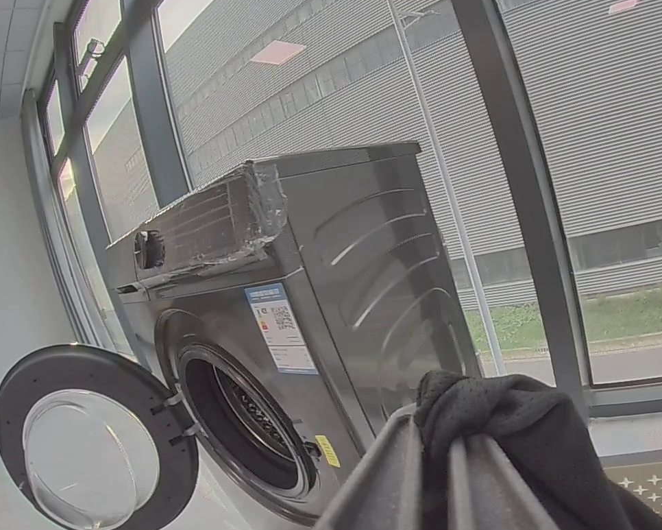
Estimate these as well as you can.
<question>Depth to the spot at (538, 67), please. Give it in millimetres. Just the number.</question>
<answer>612</answer>
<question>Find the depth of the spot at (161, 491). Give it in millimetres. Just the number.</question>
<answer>717</answer>
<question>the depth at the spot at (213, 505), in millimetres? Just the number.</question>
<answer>1092</answer>
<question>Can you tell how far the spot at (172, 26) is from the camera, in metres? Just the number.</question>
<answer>1.483</answer>
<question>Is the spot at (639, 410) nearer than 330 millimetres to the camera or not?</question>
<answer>No</answer>
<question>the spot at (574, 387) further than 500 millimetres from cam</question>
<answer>Yes</answer>
